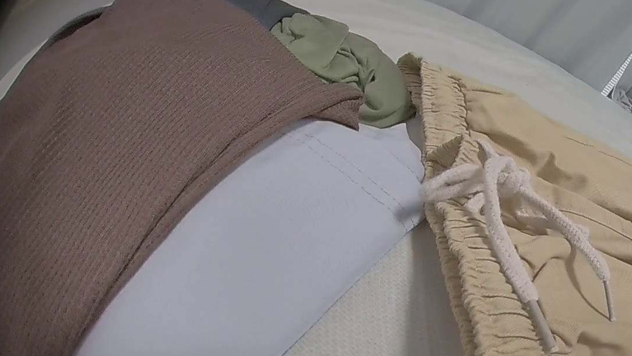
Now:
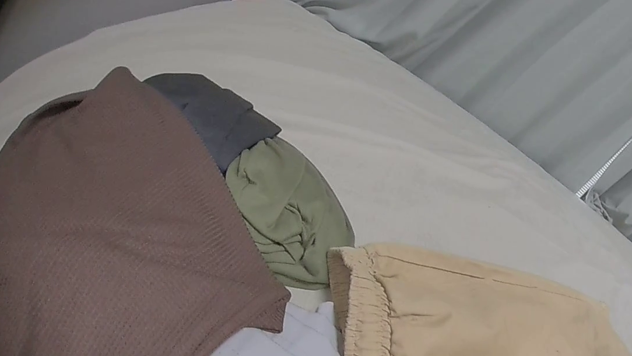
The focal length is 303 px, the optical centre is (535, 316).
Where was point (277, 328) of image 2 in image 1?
[353, 126]
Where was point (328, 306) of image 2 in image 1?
[400, 127]
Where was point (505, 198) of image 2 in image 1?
[539, 83]
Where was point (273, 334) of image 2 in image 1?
[350, 129]
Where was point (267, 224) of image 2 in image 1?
[321, 66]
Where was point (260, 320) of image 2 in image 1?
[333, 112]
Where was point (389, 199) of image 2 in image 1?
hidden
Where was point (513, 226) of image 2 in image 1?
[554, 104]
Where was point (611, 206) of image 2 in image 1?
out of view
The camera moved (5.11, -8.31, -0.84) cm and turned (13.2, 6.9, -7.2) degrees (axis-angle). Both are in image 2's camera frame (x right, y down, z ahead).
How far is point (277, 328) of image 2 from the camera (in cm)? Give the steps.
Same point in image 1: (353, 126)
Lens distortion: too large to triangulate
Depth ≈ 13.8 cm
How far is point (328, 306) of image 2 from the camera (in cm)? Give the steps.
Same point in image 1: (400, 127)
Lens distortion: too large to triangulate
Depth ≈ 18.2 cm
